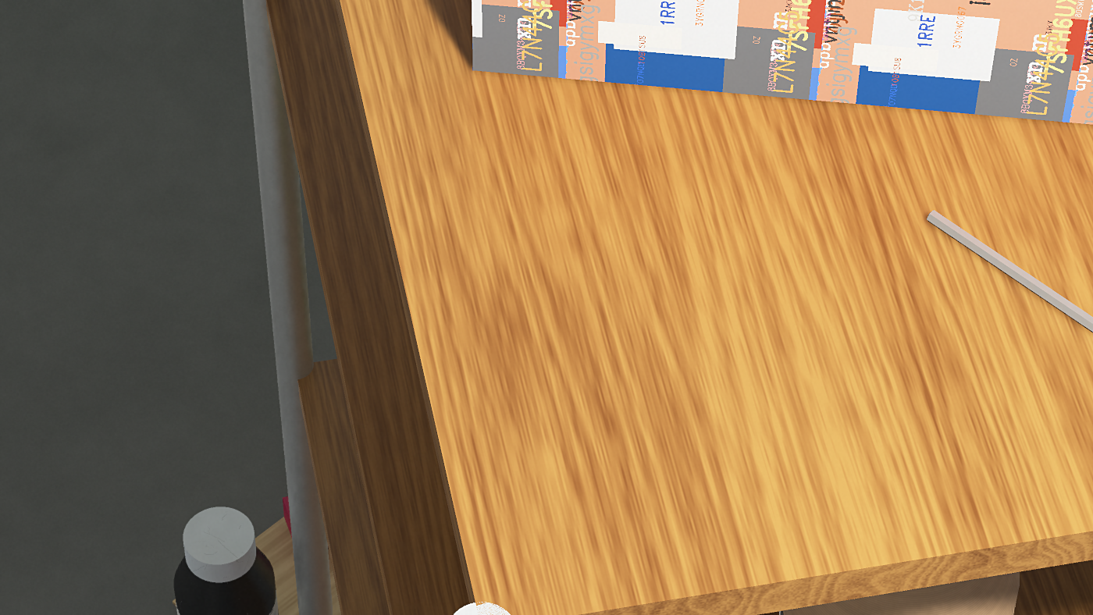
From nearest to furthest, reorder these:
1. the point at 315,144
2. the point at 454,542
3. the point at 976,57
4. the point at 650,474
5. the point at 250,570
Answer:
the point at 650,474, the point at 976,57, the point at 454,542, the point at 315,144, the point at 250,570

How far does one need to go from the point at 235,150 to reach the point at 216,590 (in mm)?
348

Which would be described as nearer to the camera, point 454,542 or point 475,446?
point 475,446

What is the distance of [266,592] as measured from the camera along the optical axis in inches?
55.45

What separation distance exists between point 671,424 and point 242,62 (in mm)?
1002

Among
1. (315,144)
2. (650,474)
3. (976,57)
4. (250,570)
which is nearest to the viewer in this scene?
(650,474)

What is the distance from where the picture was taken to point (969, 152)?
2.620 ft

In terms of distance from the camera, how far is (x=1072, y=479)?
2.414 feet

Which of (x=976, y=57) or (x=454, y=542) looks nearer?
(x=976, y=57)

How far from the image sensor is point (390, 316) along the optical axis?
1.04 m

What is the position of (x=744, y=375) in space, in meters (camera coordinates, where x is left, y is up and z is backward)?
(-0.045, -0.016, -0.754)

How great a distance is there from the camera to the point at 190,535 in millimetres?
1390

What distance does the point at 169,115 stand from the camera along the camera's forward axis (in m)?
1.69

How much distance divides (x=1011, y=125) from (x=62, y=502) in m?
0.82

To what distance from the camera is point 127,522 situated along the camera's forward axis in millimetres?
1530

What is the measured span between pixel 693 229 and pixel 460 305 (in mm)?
60

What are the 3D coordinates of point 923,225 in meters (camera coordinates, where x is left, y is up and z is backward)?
(-0.089, 0.019, -0.783)

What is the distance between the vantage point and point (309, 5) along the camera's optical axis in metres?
1.13

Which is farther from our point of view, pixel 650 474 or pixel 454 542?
pixel 454 542

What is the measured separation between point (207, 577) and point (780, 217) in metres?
0.65

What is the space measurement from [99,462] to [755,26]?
0.82 meters

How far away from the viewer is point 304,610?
1.42 m

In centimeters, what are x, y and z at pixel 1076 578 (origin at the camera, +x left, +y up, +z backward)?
(-15.7, -8.0, -97.8)
